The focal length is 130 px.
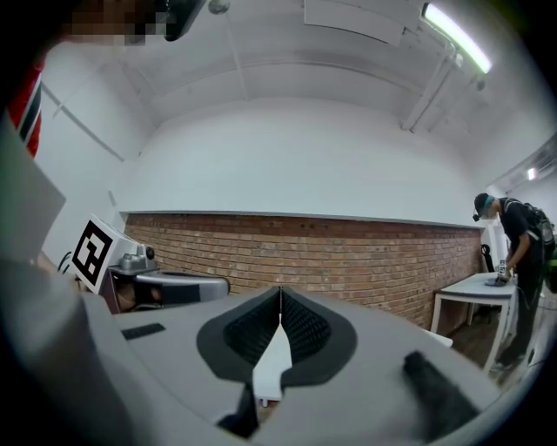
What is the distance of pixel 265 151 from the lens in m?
1.106

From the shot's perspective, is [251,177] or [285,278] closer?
[285,278]

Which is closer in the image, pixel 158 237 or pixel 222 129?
pixel 158 237

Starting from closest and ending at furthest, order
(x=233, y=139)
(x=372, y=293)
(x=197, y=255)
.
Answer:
(x=372, y=293) → (x=197, y=255) → (x=233, y=139)

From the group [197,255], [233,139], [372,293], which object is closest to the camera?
[372,293]

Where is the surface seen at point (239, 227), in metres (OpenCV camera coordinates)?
(-0.343, 0.045, 1.070)

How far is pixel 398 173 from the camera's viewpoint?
0.994 m

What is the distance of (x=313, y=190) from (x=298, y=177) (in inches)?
6.34

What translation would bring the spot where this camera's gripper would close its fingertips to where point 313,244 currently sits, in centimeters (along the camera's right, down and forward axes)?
(26.2, 11.7, 89.1)

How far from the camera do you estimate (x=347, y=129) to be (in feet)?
3.834

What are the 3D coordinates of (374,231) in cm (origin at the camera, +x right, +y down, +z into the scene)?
(80.9, 7.6, 99.6)

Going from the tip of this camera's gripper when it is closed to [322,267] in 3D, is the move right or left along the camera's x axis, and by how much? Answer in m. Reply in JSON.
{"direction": "right", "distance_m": 0.322}

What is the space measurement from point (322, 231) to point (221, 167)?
1.041m

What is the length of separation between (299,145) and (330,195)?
57.1cm

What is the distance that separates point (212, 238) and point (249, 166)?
691 mm

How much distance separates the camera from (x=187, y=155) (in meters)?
1.177

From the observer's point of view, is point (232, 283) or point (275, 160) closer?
point (232, 283)

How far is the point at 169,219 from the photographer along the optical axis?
3.731 feet

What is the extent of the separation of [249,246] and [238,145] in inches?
37.94

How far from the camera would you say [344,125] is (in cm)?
119.1

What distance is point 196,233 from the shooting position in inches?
42.39

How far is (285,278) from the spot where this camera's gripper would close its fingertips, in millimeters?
907

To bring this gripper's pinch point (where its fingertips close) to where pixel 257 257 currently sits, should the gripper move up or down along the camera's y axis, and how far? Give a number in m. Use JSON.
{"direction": "down", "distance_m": 0.218}

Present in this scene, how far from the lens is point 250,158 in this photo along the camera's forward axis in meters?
1.090

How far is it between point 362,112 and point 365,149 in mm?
785

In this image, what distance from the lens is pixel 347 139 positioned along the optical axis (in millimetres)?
1121

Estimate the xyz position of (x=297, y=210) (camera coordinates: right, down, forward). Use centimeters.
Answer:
(11.7, -8.7, 93.4)
